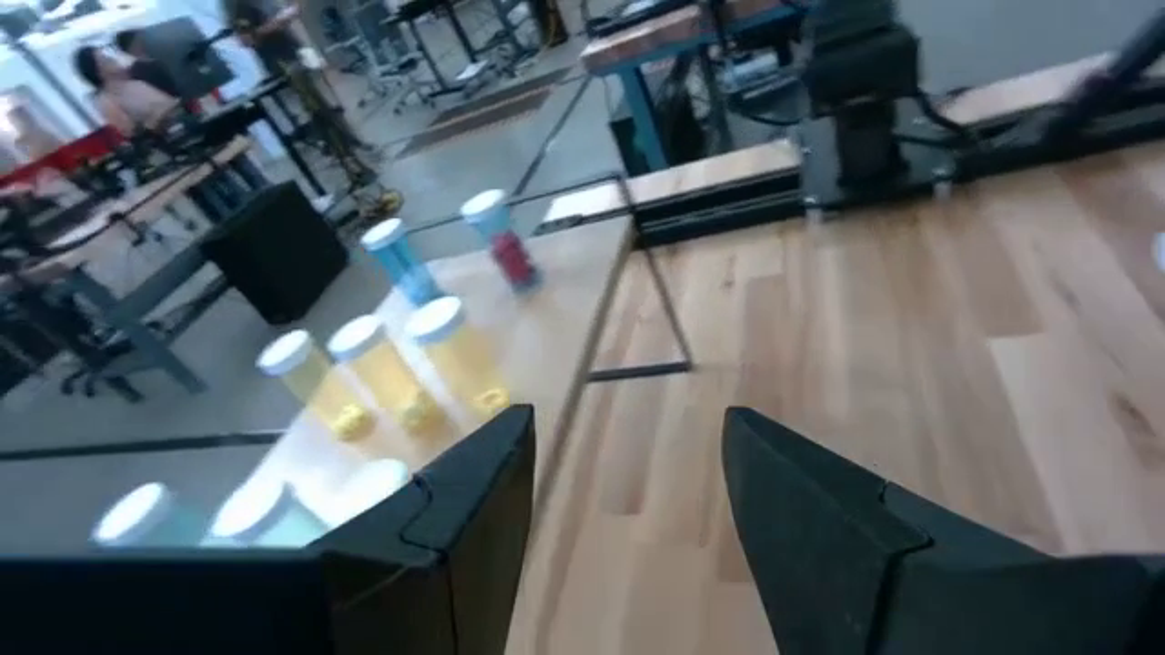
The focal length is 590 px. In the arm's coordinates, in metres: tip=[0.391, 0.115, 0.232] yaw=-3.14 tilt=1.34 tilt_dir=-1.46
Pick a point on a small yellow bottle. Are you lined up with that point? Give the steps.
Small yellow bottle: at (293, 361)
Spot straight below the gripper: below the picture
Gap right in the picture ≈ -0.188 m
Gap up in the picture ≈ 0.158 m
Picture right, in the arm's axes = (cos(yaw), sin(yaw)) = (cos(-3.14), sin(-3.14)) = (-1.000, -0.002)
Picture up, in the arm's axes = (-sin(yaw), cos(yaw)) = (0.002, -1.000)
Move = gap right * picture right + gap up * picture up = -0.188 * (-1.000, -0.002) + 0.158 * (0.002, -1.000) = (0.188, -0.158) m
Goal = tip + move = (0.391, 0.115) + (0.188, -0.158) = (0.579, -0.043) m
Length of the move = sqrt(0.188^2 + (-0.158)^2) = 0.246 m
Lined up (within 0.02 m)? 0.246 >= 0.02, so no
